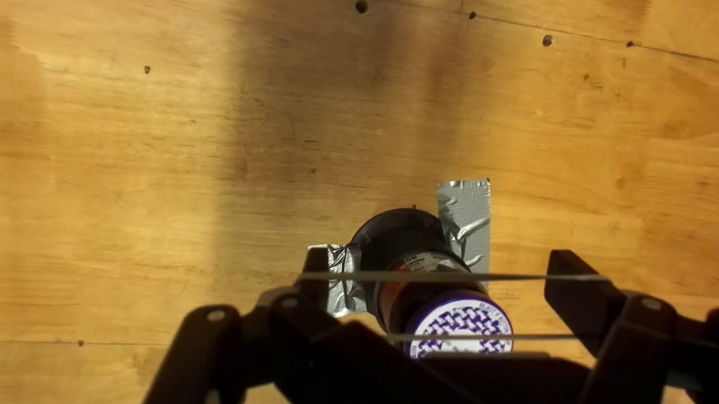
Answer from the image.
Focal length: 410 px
Does the camera see the point at (583, 201) from a shorter distance than the point at (60, 241)? (Y/N)

N.

Calculate the distance from the point at (71, 182) to the point at (167, 289). Tell me briefly.

0.111 m

How far from the camera would you say the point at (424, 176) is? Tell me briefly.

Looks like 0.359 m.

Give me the range from the camera to the point at (46, 168). Tell me briefly.

Approximately 0.313 m.

how far away is the point at (71, 182) from the camera in this shot
Tell me briefly.

That's 0.317 m.

